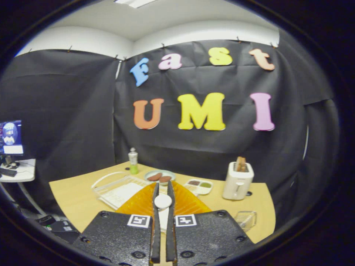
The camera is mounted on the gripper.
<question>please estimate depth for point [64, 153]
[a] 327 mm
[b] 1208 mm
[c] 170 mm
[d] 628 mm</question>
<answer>d</answer>
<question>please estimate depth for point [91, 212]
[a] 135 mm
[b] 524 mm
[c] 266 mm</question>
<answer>c</answer>
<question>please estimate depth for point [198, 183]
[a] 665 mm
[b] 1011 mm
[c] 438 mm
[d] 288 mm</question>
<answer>a</answer>
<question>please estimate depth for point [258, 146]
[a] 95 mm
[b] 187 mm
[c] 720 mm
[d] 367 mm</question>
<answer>c</answer>
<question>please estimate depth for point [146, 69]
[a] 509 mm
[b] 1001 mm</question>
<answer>b</answer>
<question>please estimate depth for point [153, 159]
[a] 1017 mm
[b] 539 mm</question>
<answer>a</answer>
